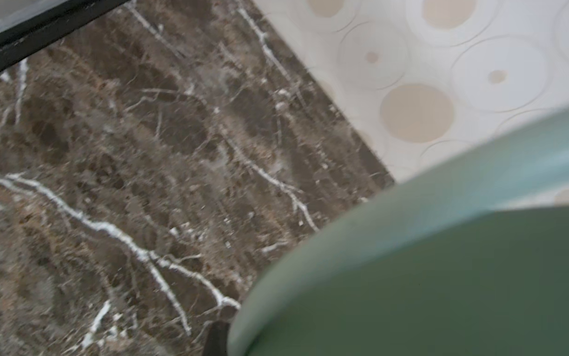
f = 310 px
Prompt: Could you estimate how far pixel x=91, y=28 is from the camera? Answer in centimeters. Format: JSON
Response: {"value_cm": 32.7}

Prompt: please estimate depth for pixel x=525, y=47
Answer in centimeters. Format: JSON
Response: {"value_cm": 41.8}

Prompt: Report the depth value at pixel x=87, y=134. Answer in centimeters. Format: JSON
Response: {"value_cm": 30.1}

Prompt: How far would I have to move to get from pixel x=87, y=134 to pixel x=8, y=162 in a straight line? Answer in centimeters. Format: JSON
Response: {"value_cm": 7.4}

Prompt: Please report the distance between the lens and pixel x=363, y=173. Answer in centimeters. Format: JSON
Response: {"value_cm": 57.1}

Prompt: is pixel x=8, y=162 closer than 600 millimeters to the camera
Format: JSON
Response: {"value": true}

